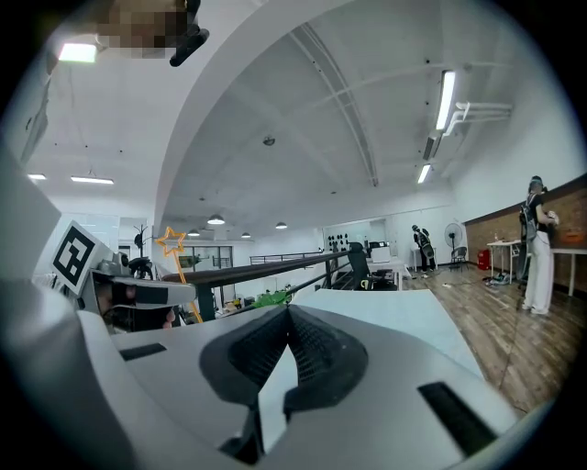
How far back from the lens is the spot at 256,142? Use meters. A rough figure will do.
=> 2.70m.
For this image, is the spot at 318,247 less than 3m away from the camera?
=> No.
